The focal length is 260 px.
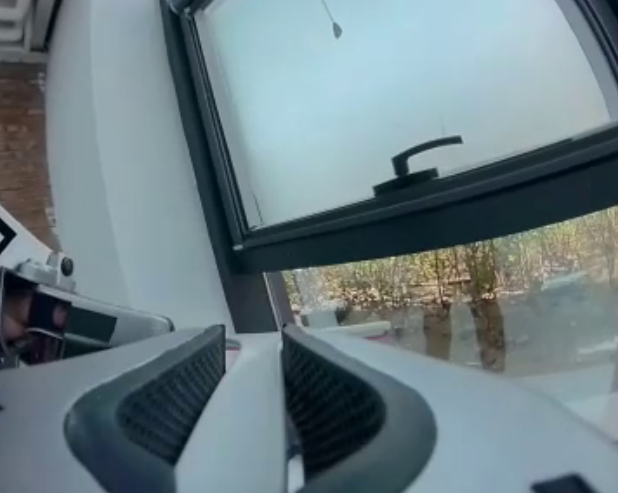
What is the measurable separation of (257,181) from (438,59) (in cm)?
47.9

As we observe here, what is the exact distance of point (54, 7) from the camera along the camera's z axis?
578 millimetres

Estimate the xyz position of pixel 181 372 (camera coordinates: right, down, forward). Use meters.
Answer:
(-0.040, 0.044, 0.079)

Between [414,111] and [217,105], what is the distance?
0.493 m

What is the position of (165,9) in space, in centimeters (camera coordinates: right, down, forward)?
(-42.7, -74.4, 53.8)

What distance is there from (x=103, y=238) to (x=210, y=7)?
0.757 m

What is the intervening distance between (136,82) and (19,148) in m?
1.097

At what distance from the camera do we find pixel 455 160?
1.364ft

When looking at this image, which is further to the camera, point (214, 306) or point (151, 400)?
point (214, 306)

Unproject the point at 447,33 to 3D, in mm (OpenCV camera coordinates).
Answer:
(263, -353, 357)

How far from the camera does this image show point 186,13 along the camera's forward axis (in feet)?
1.787

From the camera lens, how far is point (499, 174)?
352 mm

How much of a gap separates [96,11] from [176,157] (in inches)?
19.32

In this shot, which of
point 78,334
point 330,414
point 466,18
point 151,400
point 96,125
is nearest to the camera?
point 151,400

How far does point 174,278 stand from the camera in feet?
1.840

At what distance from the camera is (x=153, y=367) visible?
0.224ft

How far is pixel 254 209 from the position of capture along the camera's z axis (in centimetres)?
66.1

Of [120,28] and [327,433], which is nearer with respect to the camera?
[327,433]

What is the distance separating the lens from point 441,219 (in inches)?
16.44

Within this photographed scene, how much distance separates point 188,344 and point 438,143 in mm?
473

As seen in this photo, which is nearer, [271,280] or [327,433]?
[327,433]

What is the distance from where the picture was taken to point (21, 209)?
0.831m

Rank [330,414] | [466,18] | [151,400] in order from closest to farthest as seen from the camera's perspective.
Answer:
[151,400], [330,414], [466,18]
